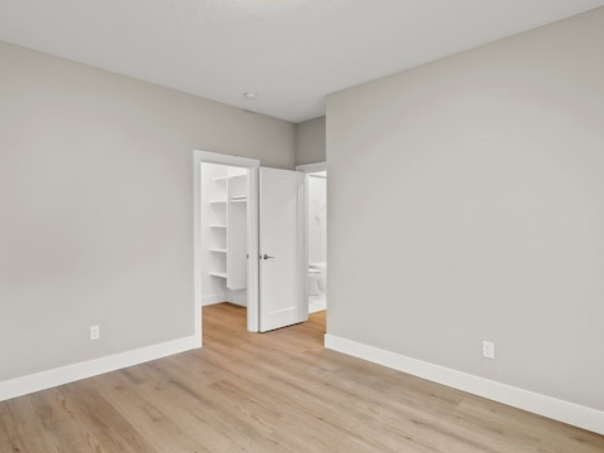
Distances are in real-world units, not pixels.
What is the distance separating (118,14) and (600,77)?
3.17 m

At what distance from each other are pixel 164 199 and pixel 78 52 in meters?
1.46

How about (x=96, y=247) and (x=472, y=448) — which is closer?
(x=472, y=448)

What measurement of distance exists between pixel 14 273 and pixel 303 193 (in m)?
3.36

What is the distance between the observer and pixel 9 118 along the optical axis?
8.71ft

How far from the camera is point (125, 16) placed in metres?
2.38

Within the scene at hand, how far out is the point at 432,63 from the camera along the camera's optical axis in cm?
330

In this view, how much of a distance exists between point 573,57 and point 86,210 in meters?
3.86

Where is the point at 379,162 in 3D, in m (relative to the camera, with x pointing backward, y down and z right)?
(-3.67, -0.62, 0.73)

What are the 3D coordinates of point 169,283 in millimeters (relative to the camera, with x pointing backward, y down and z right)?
(-3694, 586, -1369)

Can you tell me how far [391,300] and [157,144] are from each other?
108 inches

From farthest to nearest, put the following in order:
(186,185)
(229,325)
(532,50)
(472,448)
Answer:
(229,325) → (186,185) → (532,50) → (472,448)

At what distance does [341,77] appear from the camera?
3585 millimetres

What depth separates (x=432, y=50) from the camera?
10.1ft

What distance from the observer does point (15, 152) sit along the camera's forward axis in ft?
8.80

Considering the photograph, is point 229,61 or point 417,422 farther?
point 229,61

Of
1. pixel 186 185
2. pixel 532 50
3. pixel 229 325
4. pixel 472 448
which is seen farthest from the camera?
pixel 229 325

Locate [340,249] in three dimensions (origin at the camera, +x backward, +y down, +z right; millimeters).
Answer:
(-4000, 245, 390)

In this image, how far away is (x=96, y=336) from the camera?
10.4 ft

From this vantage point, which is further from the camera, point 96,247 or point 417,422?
point 96,247

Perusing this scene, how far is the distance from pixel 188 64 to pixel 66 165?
53.5 inches

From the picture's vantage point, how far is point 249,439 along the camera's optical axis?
2.30 metres

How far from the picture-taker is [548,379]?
2796mm
